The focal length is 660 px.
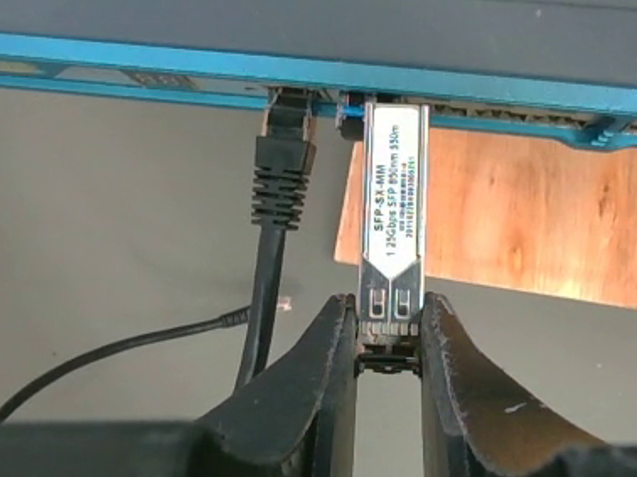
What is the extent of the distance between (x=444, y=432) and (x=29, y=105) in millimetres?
473

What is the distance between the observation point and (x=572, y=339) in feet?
1.325

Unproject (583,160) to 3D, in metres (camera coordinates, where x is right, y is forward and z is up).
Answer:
(0.170, 0.406, 0.050)

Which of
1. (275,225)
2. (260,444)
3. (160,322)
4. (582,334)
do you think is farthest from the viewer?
(160,322)

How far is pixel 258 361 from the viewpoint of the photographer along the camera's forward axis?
16.7 cm

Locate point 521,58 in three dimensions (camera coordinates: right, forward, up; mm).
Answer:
(41, 130, 37)

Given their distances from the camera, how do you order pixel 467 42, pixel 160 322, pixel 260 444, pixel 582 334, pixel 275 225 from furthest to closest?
pixel 160 322 > pixel 582 334 > pixel 275 225 > pixel 467 42 > pixel 260 444

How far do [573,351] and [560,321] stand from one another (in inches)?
0.81

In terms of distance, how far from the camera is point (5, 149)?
47.9cm

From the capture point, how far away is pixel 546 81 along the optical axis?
129 mm

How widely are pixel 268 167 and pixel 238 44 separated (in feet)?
0.105

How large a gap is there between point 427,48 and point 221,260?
12.89 inches

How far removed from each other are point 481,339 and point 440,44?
308 millimetres

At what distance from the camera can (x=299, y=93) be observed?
0.165 m

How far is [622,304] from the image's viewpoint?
393mm

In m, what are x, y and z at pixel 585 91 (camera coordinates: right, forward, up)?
(0.054, 0.127, 0.030)

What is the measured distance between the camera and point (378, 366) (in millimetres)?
133

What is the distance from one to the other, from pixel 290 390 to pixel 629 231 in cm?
36.6

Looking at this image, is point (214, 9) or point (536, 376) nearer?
point (214, 9)

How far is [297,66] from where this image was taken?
139 millimetres

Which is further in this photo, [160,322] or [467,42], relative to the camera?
[160,322]

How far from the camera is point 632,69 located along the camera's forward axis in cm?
12.6

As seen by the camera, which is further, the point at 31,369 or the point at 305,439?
the point at 31,369
